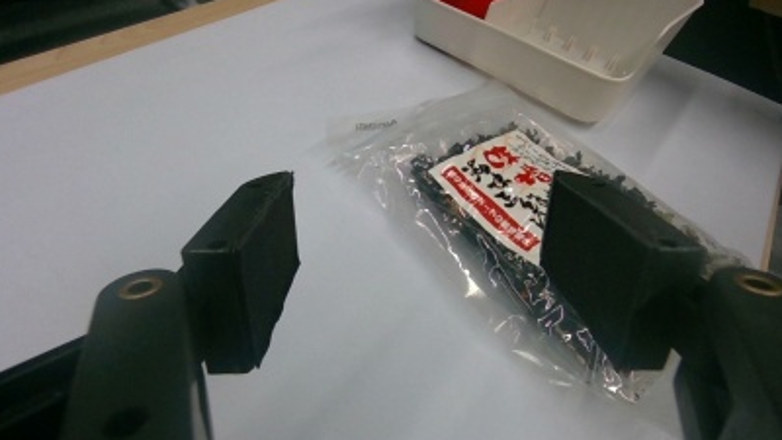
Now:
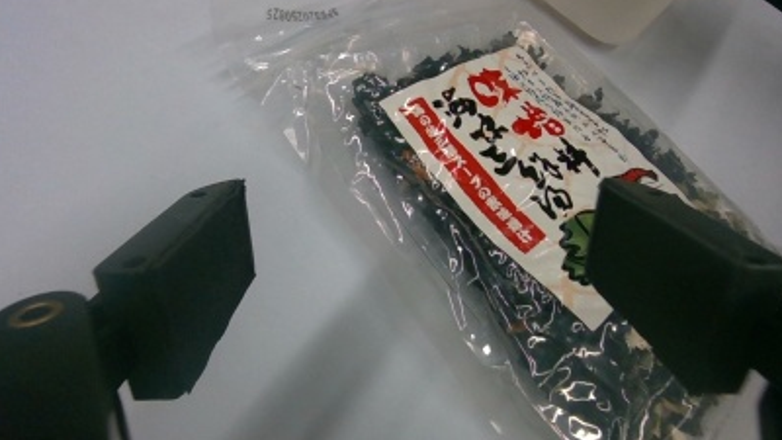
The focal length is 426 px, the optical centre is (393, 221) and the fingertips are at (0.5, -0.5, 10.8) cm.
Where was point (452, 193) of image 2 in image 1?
[478, 220]
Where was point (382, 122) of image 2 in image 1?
[431, 182]
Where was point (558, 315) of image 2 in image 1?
[549, 283]
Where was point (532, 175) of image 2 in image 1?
[529, 206]
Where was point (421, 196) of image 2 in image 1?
[460, 223]
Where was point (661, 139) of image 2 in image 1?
[627, 181]
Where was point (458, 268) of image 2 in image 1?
[484, 260]
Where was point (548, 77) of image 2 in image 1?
[540, 147]
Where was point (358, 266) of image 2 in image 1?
[424, 267]
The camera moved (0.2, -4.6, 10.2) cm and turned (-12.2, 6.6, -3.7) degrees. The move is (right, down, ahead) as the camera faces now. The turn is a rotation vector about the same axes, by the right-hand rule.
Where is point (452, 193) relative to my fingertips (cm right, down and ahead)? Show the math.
Match in image 1: (478, 220)
Lens distortion: small
Without the rotation = (478, 220) rotated by (12.2, -6.6, 3.7) degrees = (432, 133)
Shift in y = 133 − 193 = -60 px
Pixels from centre = 133 − 221 = -88 px
Depth = (focal length × move down − pixels from centre × move ahead) ÷ shift = (426 × (-4.6) − (-88) × 10.2) ÷ (-60) = (-1959.6 − (-897.6)) ÷ (-60) = -1062 ÷ (-60) = 17.7 cm
Right of the camera = (x − centre x) × depth ÷ focal length = (452 − 393) × 17.7 ÷ 426 = 2.5 cm
Down from the camera = (y − centre y) × depth ÷ focal length = (193 − 221) × 17.7 ÷ 426 = -1.2 cm
From the fingertips = (right, down, depth) − fingertips = (2.5, -1.2, 17.7) − (0.5, -0.5, 10.8) = (2.0, -0.7, 6.9) cm
Between the fingers? no
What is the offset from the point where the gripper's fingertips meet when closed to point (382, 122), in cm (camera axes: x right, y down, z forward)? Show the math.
Match in image 1: (431, 182)
Lens distortion: small
Without the rotation = (431, 182) rotated by (12.2, -6.6, 3.7) degrees = (388, 89)
Shift in y = 89 − 122 = -33 px
Pixels from centre = 89 − 221 = -132 px
Depth = (focal length × move down − pixels from centre × move ahead) ÷ shift = (426 × (-4.6) − (-132) × 10.2) ÷ (-33) = (-1959.6 − (-1346.4)) ÷ (-33) = -613.2 ÷ (-33) = 18.6 cm
Right of the camera = (x − centre x) × depth ÷ focal length = (382 − 393) × 18.6 ÷ 426 = -0.5 cm
Down from the camera = (y − centre y) × depth ÷ focal length = (122 − 221) × 18.6 ÷ 426 = -4.3 cm
From the fingertips = (right, down, depth) − fingertips = (-0.5, -4.3, 18.6) − (0.5, -0.5, 10.8) = (-1.0, -3.8, 7.8) cm
Between the fingers? no
